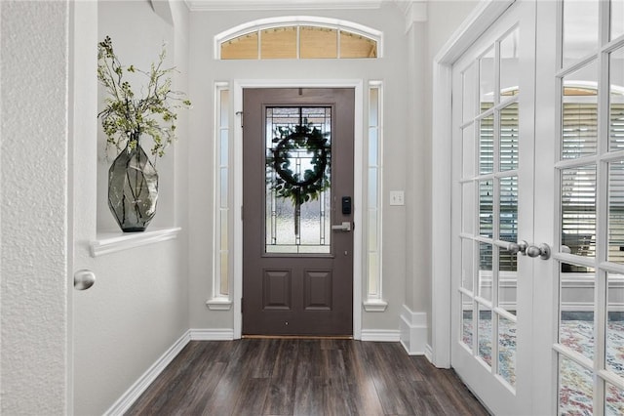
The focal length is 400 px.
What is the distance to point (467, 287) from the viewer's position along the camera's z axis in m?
2.27

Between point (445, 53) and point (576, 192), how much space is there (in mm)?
1364

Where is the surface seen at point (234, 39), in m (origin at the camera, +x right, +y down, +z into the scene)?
(-0.62, -1.35, 3.17)

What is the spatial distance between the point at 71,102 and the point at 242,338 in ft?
9.05

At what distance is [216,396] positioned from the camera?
85.1 inches

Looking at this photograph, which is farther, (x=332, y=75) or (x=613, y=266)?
(x=332, y=75)

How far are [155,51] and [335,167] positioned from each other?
1514 mm

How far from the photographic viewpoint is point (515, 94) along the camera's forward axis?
69.9 inches

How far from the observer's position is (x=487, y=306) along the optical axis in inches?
79.0

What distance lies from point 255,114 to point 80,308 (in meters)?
1.94

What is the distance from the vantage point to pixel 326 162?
3129mm

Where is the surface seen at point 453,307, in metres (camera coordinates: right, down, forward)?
(0.88, 0.62, 2.47)

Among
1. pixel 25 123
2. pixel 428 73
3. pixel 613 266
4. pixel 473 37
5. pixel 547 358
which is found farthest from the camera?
pixel 428 73

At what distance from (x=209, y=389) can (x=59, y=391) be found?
1.91m

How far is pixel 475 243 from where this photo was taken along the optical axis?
2162 mm

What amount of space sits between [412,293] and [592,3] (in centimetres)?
202

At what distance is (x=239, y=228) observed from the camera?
122 inches

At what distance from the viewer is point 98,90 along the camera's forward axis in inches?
88.9

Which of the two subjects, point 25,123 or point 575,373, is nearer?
point 25,123

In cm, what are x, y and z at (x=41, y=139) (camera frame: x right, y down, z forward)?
(-34, -9, 50)

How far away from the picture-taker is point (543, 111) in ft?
4.98

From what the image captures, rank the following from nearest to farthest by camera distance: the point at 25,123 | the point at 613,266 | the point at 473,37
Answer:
the point at 25,123, the point at 613,266, the point at 473,37

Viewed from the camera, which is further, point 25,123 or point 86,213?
point 86,213
